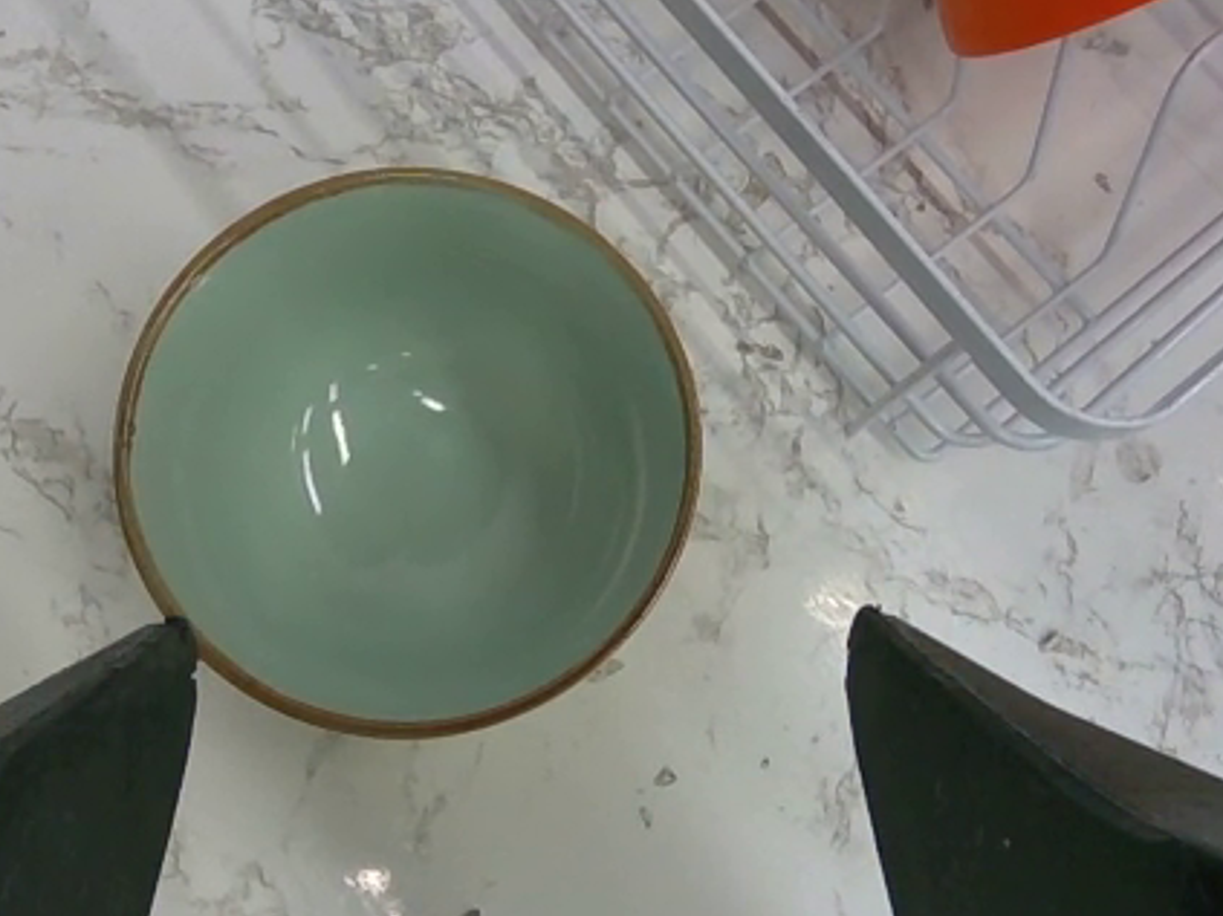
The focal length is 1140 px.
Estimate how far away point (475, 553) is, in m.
0.27
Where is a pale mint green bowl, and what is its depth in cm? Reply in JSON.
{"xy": [409, 426], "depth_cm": 28.3}
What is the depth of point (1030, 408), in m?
0.21
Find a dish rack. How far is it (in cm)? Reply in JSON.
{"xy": [1024, 247], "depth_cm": 33.4}
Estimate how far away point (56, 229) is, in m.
0.33
